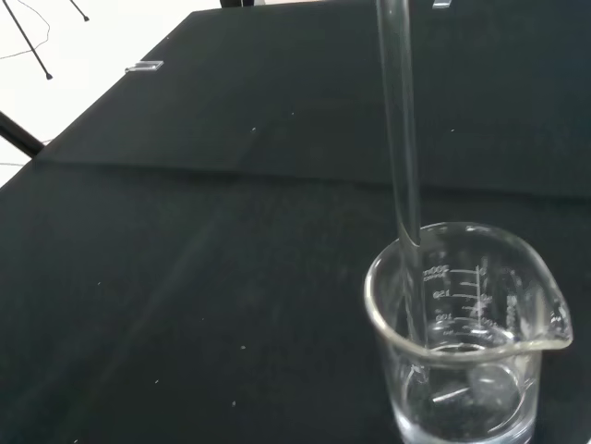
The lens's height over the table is 10.4 inches.
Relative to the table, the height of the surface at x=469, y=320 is 1.7 inches.
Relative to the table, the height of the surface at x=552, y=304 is 3.5 inches.
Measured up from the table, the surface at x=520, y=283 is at 3.2 inches.
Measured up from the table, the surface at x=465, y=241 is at 3.5 inches.
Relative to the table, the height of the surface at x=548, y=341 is 3.6 inches.
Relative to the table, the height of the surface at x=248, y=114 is 0.0 inches.
